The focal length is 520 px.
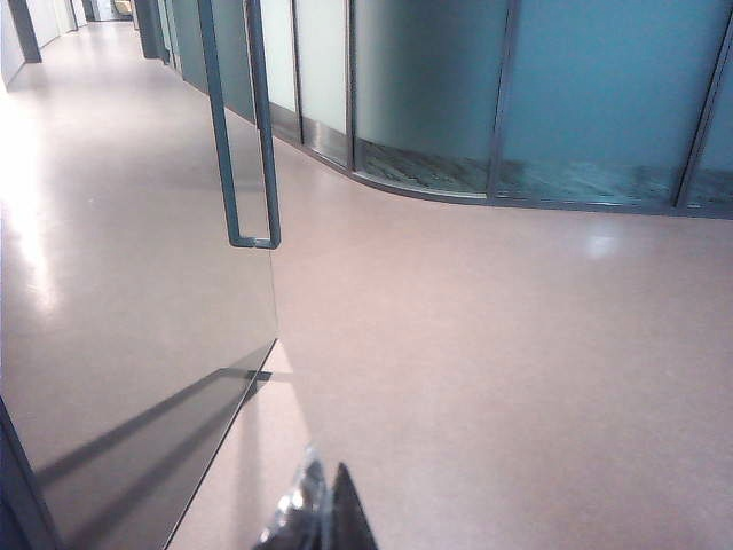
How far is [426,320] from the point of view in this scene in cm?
186.2

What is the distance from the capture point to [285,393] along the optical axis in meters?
1.50

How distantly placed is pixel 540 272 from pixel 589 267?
0.734 feet

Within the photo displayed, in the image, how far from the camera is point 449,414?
56.48 inches

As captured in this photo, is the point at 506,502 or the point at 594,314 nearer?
the point at 506,502

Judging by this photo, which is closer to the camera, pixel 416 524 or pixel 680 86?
pixel 416 524

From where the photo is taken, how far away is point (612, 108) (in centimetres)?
261.0

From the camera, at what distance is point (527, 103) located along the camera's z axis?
2672mm

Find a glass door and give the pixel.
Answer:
[139,322]

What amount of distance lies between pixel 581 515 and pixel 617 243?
163.9cm

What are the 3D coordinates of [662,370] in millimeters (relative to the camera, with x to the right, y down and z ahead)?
(874, 288, 1597)

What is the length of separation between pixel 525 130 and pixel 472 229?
2.092ft

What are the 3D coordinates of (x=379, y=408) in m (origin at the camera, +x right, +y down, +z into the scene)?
(0.009, 0.371, 1.459)

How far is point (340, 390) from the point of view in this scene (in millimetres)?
1524

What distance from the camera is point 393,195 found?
299.6 cm

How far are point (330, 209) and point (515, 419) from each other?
170.8 centimetres

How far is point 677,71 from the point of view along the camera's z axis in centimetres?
248.2

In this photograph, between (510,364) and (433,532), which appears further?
(510,364)
